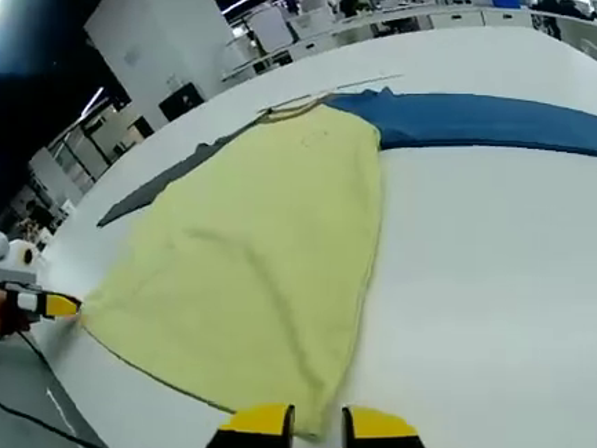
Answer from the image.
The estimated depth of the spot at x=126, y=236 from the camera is 40.9 centimetres.
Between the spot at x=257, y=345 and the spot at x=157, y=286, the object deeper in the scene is the spot at x=157, y=286.
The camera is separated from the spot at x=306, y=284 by 17.2 centimetres.
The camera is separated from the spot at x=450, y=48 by 48.6 centimetres.
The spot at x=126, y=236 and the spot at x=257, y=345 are 36.1 centimetres apart.
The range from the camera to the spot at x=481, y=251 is 13.7 centimetres.
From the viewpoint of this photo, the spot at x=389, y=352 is 12.1 centimetres away.
